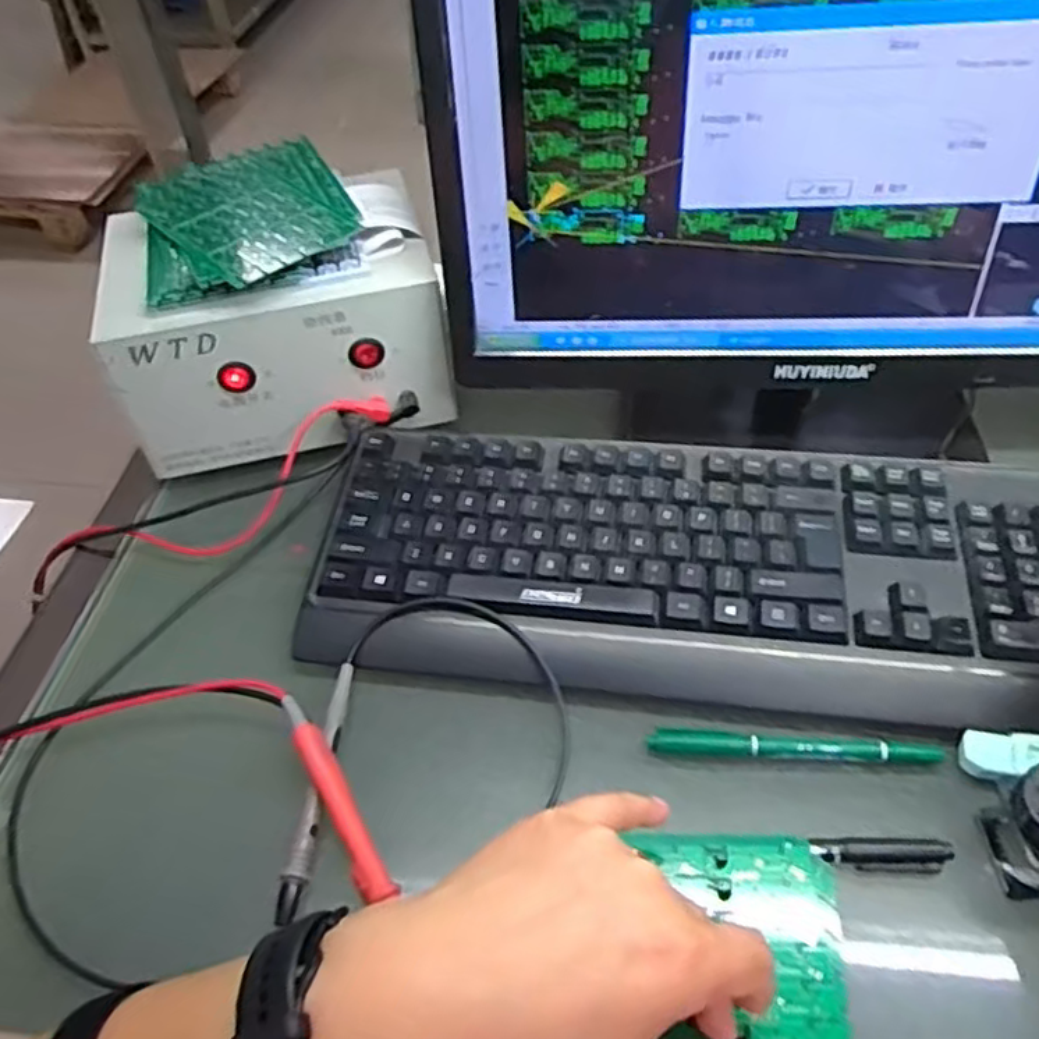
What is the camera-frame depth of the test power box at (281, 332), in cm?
57.3
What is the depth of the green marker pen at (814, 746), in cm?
42.2
